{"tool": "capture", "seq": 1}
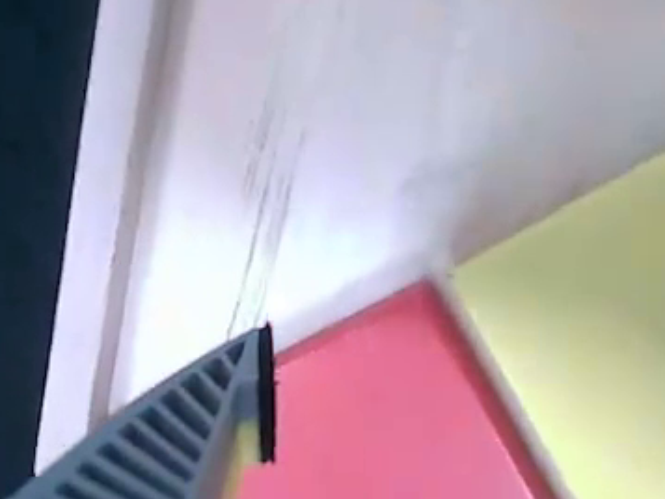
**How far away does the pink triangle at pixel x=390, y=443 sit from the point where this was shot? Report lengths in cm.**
14.6

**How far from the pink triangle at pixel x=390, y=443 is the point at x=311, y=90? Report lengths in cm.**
6.1

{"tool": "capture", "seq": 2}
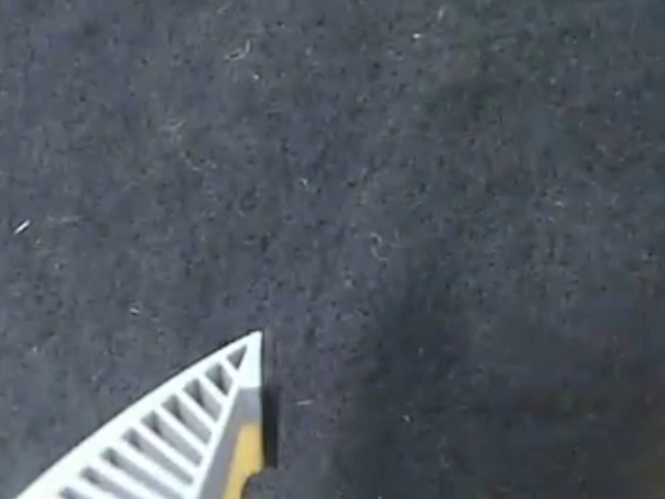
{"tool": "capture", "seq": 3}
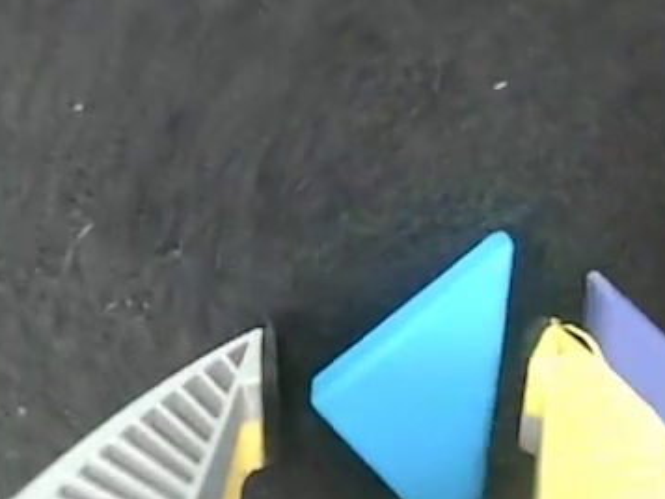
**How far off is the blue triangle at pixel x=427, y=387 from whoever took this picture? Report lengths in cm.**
10.9

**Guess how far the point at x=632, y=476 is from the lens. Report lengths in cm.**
9.7

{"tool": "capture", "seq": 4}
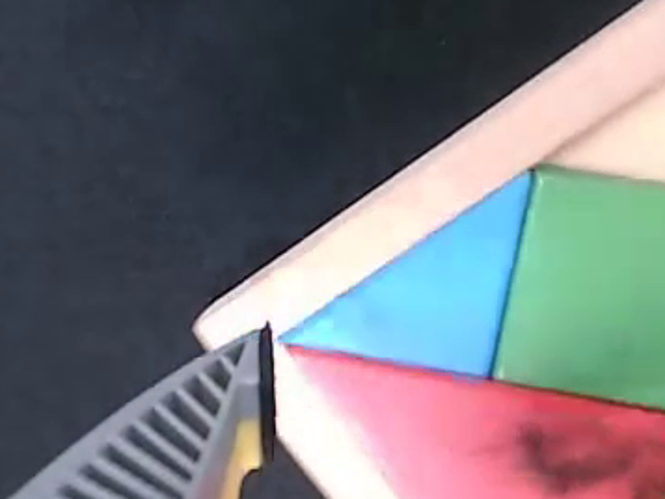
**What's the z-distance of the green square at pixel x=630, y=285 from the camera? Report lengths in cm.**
13.2

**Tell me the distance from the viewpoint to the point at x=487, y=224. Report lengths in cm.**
13.2

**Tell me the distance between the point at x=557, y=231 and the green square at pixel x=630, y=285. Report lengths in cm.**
1.4

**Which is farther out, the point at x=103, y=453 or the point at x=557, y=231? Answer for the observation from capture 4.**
point at x=557, y=231

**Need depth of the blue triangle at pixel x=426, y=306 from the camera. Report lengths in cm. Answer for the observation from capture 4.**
13.6

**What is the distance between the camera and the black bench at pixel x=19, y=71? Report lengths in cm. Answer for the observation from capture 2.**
16.0

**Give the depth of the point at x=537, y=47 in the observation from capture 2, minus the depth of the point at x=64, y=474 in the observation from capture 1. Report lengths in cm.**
4.9

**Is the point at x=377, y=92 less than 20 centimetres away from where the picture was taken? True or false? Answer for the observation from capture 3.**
true

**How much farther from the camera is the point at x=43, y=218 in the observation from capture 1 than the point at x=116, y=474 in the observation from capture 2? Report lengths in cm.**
6.6

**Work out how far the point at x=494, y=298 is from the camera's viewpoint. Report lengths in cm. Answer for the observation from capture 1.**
13.7

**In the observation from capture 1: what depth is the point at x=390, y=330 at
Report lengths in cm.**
14.2

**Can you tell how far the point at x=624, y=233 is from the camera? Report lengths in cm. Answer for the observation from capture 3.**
10.6

